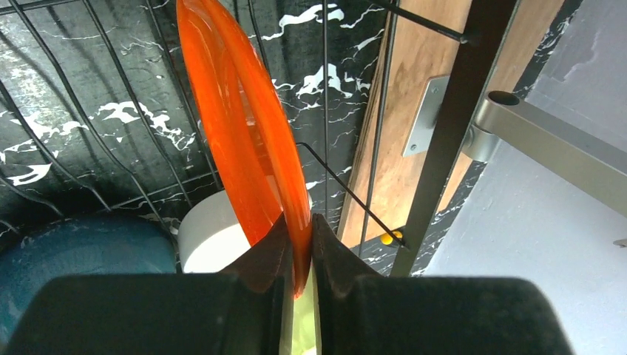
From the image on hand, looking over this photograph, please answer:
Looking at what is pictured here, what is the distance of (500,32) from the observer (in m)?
0.095

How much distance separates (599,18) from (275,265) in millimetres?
491

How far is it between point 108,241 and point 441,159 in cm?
21.3

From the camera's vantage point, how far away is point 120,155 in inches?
9.03

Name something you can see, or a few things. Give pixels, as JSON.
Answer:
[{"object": "orange round plate", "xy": [237, 111]}]

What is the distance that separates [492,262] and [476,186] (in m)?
0.159

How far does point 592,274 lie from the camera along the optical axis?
0.460m

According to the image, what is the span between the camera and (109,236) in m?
0.216

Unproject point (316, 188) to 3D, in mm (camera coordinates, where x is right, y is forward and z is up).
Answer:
(10, 366, -9)

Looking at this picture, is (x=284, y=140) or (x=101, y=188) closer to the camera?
(x=284, y=140)

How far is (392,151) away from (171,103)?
241mm

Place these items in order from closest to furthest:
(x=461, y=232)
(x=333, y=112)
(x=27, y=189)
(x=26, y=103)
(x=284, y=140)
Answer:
(x=284, y=140) < (x=26, y=103) < (x=27, y=189) < (x=333, y=112) < (x=461, y=232)

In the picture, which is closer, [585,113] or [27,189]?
[27,189]

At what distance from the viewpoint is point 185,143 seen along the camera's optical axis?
0.249 m

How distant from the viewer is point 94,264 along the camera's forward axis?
0.203m

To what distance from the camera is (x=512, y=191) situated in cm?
53.3

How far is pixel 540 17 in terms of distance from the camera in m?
0.324

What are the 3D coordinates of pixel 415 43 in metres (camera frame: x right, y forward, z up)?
(0.093, 0.276, 0.119)
